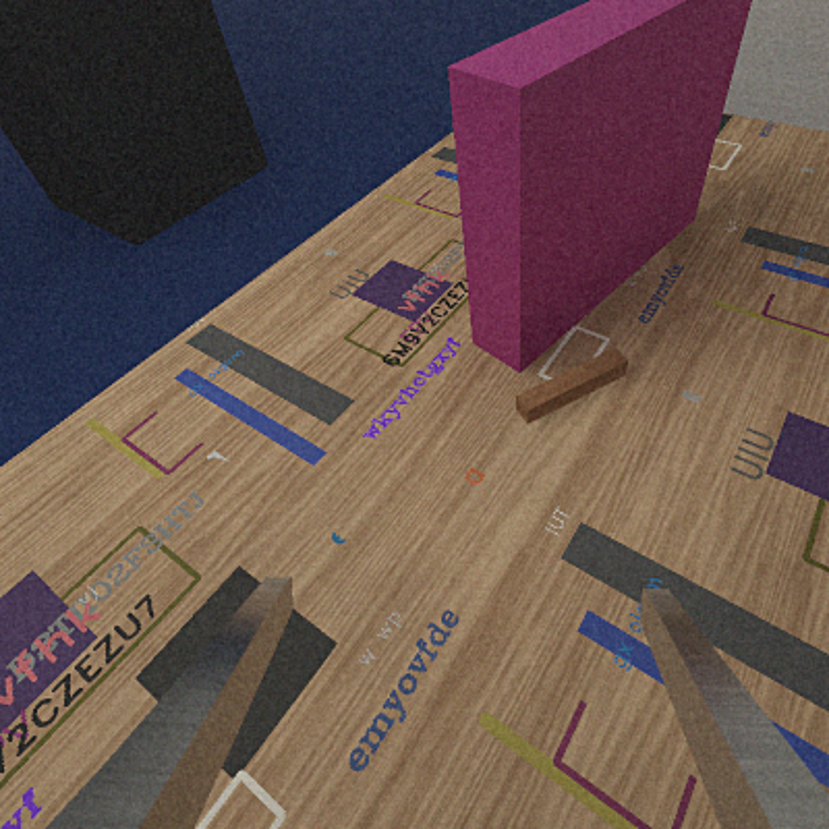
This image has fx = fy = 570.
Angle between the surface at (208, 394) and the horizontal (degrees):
0
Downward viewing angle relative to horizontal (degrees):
52
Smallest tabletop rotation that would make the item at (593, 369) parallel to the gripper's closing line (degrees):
30
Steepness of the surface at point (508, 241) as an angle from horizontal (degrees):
90
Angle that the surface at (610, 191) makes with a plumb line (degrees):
0
